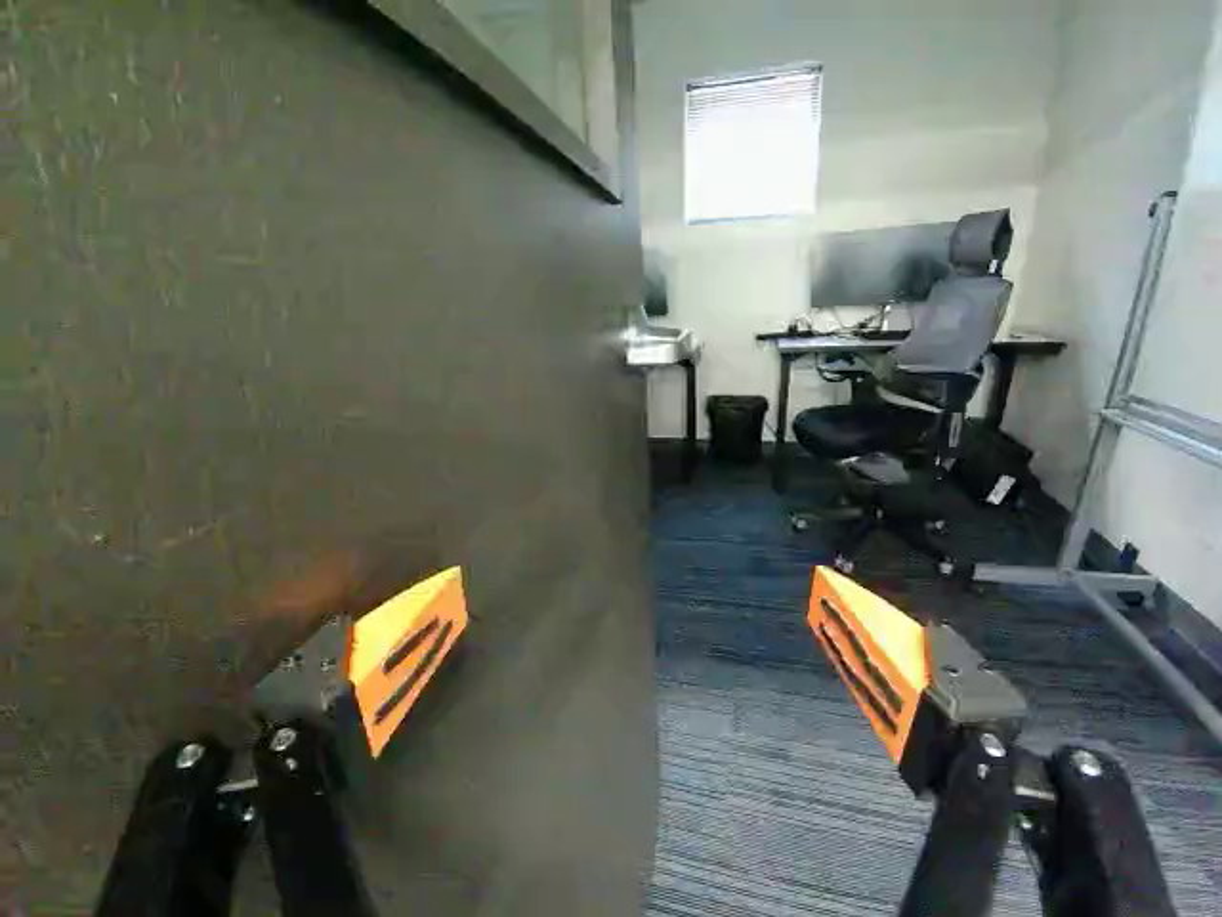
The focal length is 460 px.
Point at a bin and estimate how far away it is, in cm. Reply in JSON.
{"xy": [737, 428], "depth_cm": 279.5}
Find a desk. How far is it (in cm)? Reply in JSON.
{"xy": [1030, 346], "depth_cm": 207.9}
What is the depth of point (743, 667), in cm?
134.6
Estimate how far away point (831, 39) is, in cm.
223.0
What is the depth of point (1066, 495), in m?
1.970
